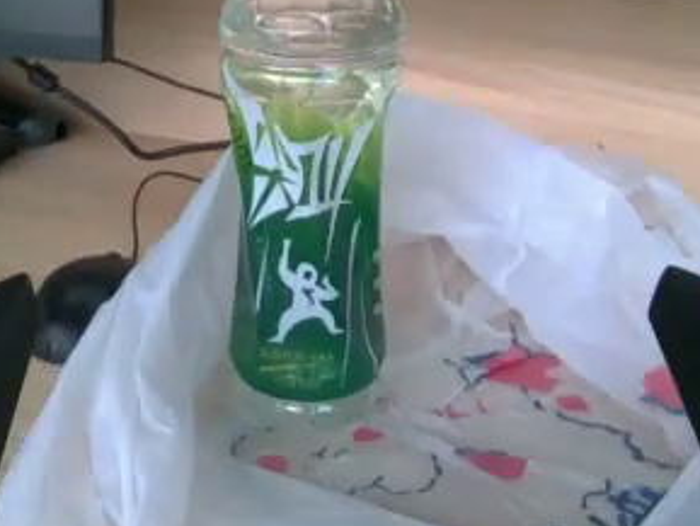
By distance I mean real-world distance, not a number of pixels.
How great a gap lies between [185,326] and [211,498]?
69 mm

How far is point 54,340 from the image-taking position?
0.396 meters

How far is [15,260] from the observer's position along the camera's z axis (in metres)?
0.497

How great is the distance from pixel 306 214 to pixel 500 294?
15.7 centimetres

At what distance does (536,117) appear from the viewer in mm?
590

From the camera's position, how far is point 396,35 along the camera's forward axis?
29.9cm

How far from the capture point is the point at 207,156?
0.658 m

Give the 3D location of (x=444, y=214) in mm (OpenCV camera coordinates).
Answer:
(50, -25, 445)

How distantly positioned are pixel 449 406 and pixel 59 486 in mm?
188

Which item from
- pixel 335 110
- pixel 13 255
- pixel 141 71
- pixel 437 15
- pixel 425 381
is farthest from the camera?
pixel 141 71

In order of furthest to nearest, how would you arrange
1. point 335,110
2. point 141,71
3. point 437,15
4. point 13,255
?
point 141,71 > point 437,15 > point 13,255 > point 335,110

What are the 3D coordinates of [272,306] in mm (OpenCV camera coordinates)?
(-33, 19, 330)

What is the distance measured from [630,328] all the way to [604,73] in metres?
0.235

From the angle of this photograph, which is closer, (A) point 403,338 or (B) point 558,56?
(A) point 403,338

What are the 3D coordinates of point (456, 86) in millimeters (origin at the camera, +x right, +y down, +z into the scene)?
(75, -127, 599)

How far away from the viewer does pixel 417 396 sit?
0.384 metres

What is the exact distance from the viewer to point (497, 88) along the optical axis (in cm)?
59.0

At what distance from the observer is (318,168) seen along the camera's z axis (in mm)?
300

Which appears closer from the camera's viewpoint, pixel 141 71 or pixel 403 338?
pixel 403 338

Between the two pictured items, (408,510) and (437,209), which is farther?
(437,209)

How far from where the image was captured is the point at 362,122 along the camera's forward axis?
0.982 ft

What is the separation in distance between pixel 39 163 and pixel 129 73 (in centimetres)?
10.8

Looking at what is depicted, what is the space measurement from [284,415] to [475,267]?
140 millimetres
